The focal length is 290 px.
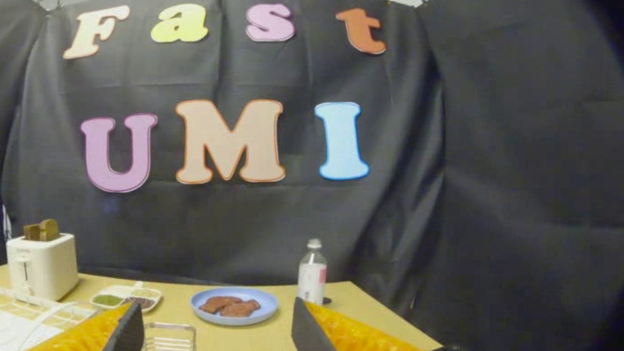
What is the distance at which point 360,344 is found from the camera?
0.099 meters

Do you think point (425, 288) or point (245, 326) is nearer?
point (245, 326)

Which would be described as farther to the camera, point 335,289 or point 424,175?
point 424,175

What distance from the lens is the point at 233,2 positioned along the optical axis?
3.351ft

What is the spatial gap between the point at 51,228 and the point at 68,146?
45.6cm

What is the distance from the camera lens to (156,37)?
3.038 feet

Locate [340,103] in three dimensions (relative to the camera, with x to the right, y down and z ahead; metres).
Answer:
(0.113, -0.290, 1.019)

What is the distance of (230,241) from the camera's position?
911 millimetres

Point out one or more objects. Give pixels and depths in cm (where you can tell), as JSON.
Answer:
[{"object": "white toaster", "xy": [43, 263], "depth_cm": 40.3}, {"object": "blue plate", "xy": [236, 320], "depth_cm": 49.7}, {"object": "clear bottle", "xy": [312, 270]}]

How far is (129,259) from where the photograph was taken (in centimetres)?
82.5

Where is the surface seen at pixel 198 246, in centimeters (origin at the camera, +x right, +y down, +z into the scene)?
(-36.4, 26.8, 88.9)

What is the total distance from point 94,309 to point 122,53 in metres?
1.038

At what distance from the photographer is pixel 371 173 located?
3.225 ft

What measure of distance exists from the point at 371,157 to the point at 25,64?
4.861 feet

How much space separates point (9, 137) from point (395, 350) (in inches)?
52.45

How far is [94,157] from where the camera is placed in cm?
82.5

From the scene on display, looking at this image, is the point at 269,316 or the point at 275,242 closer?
the point at 269,316

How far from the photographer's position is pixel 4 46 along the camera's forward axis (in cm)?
56.7
